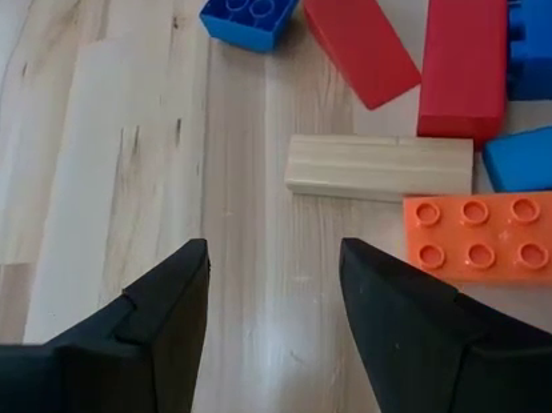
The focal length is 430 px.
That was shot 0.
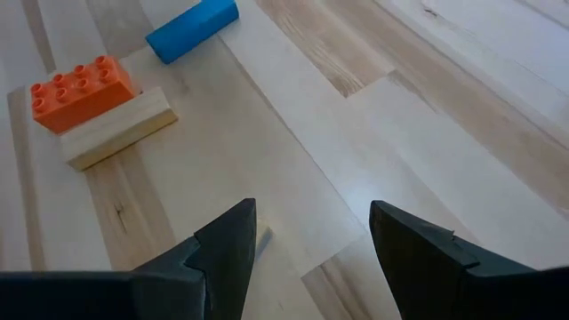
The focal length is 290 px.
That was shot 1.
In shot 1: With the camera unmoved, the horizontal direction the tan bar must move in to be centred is right.
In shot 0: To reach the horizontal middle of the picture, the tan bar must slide left.
